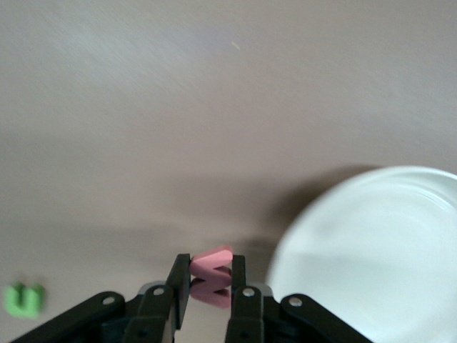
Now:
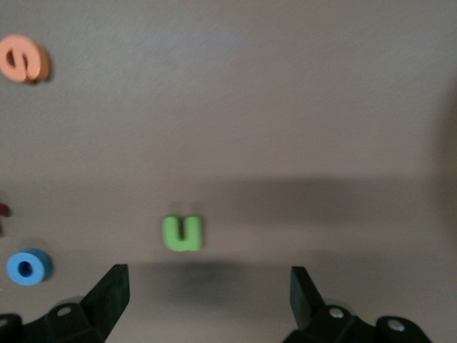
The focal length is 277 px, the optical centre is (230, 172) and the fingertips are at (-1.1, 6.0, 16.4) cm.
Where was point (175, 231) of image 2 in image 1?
[14, 299]
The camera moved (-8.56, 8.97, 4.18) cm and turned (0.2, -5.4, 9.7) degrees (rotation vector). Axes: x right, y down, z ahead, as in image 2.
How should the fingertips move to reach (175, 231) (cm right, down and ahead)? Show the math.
Match in image 1: (14, 299)
Lens distortion: small
With the camera's turn undone = (14, 299) rotated by (-0.2, 5.4, -9.7) degrees = (75, 323)
Disparity in x = 75 - 175 = -100 px
Pixels from centre = 75 - 230 = -155 px
Depth = (focal length * move right - pixels from centre * move ahead) / disparity = (277 * (-8.56) - (-155) * 4.18) / (-100) = (-2371.12 - (-647.9)) / (-100) = -1723.22 / (-100) = 17.2 cm
Right of the camera = (x - centre x) * depth / focal length = (175 - 230) * 17.2 / 277 = -3.4 cm
Down from the camera = (y - centre y) * depth / focal length = (231 - 172) * 17.2 / 277 = 3.7 cm
Offset = (right, down, depth) - fingertips = (-3.4, 3.7, 17.2) - (-1.1, 6.0, 16.4) = (-2.3, -2.3, 0.8) cm
Between the fingers? no
